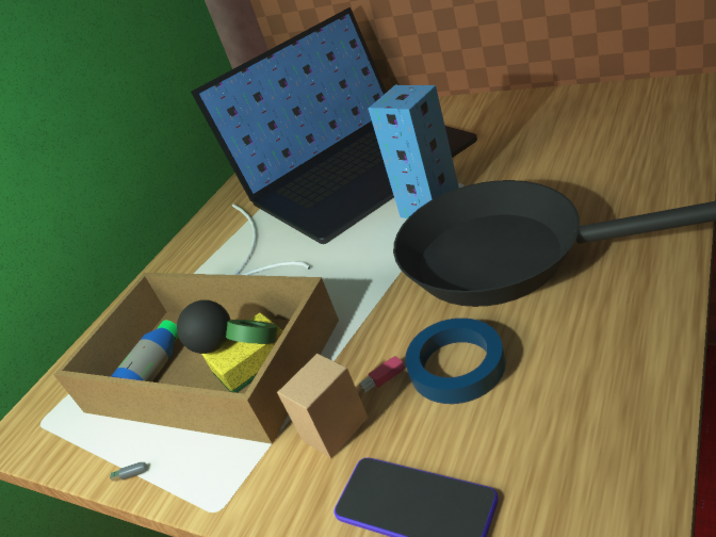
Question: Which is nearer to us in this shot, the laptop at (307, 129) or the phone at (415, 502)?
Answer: In the depth comparison of the laptop at (307, 129) and the phone at (415, 502), the closer one is the phone.

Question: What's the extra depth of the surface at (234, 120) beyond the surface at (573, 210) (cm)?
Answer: The surface at (234, 120) sits deeper in the scene than the surface at (573, 210), by 30.3 centimeters.

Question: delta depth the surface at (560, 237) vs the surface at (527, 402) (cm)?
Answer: In this image, the surface at (560, 237) is behind the surface at (527, 402) by roughly 17.9 centimeters.

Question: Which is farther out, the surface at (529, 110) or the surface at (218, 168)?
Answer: Of the surface at (529, 110) and the surface at (218, 168), the camera is farther from the surface at (218, 168).

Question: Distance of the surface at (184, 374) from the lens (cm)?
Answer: The surface at (184, 374) has a depth from the camera of 87.6 centimeters.

